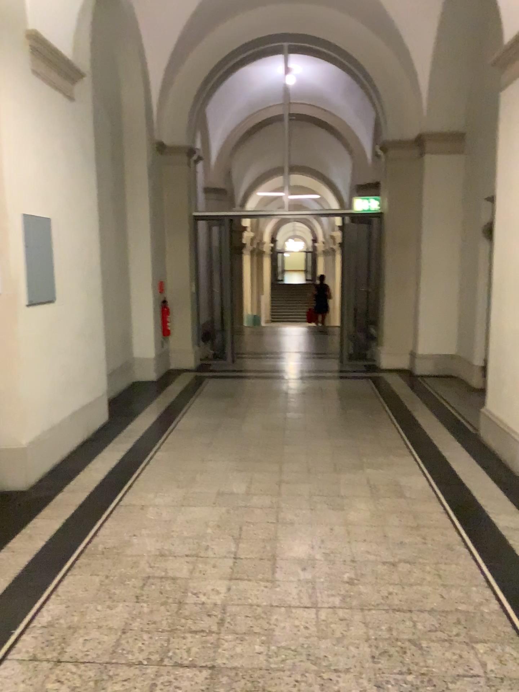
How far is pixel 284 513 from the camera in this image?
3.44 meters

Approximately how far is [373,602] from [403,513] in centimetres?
94

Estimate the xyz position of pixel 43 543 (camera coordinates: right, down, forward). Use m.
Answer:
(-1.16, 1.10, 3.08)

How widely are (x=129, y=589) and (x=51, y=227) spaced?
2.67 m

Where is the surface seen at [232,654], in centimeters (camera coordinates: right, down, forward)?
(-10, 122, 221)

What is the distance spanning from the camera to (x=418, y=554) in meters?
2.94

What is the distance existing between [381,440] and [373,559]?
1940mm

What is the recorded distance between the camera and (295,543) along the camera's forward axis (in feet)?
10.1

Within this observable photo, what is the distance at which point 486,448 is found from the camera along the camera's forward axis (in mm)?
4469

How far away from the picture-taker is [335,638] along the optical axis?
2.31 m

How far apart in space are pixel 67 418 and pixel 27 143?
2064mm

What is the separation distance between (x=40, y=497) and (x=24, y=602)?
1.21m

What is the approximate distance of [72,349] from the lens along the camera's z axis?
15.3 feet

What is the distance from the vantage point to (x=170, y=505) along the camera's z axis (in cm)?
355

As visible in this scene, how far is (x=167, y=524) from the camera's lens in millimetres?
3299

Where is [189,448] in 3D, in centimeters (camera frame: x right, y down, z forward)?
(-55, 88, 459)

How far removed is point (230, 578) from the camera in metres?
2.74

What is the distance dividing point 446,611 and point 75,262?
3693mm
